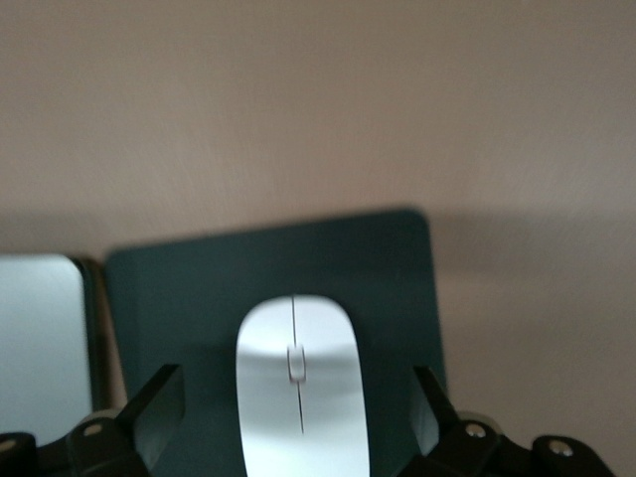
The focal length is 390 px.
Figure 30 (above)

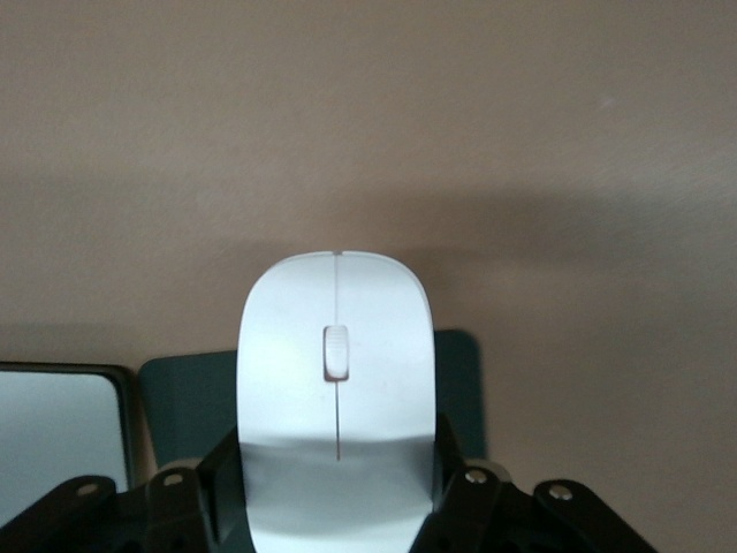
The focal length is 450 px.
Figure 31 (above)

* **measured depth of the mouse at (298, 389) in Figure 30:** 0.173 metres
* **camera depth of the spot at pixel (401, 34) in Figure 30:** 0.181 metres
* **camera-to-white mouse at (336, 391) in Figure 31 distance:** 0.122 metres
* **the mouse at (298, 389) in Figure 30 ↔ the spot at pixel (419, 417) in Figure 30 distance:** 0.058 metres
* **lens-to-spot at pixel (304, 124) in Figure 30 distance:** 0.185 metres
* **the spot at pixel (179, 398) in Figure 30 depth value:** 0.148 metres
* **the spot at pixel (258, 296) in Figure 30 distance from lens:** 0.192 metres
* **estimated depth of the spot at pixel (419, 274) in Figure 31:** 0.201 metres
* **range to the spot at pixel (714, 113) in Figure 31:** 0.184 metres
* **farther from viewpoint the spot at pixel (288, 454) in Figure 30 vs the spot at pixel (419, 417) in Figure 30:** the spot at pixel (288, 454) in Figure 30
